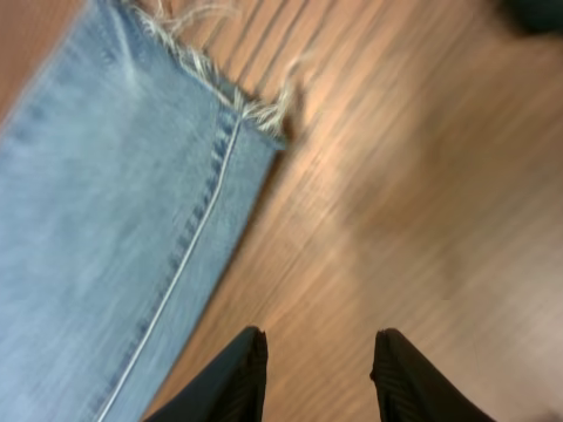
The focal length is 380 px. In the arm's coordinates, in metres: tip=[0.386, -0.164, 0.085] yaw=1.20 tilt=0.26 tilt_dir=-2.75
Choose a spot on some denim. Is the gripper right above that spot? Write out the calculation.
Denim: pixel (102, 210)
Spot straight below the gripper: (354, 237)
Offset right in the image: about -0.140 m
Offset up in the image: about 0.006 m
Image right, in the arm's axes = (cos(yaw), sin(yaw)) = (cos(1.20), sin(1.20)) = (0.362, 0.932)
Image up, in the arm's axes = (-sin(yaw), cos(yaw)) = (-0.932, 0.362)
Move = offset right * image right + offset up * image up = -0.140 * (0.362, 0.932) + 0.006 * (-0.932, 0.362) = (-0.056, -0.128) m
Target = tip + move = (0.386, -0.164) + (-0.056, -0.128) = (0.330, -0.292) m
Distance to move = sqrt((-0.056)^2 + (-0.128)^2) = 0.140 m
Lined up (within 0.02 m)? 0.140 >= 0.02, so no
